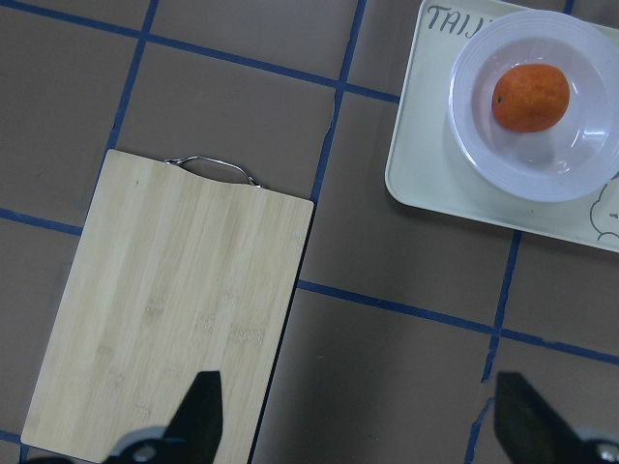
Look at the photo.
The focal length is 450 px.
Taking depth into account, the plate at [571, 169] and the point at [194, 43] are 47.3 centimetres apart.
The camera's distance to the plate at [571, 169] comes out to 53.4 centimetres.
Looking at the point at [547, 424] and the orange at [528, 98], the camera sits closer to the point at [547, 424].
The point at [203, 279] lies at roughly 50.0 centimetres from the camera.
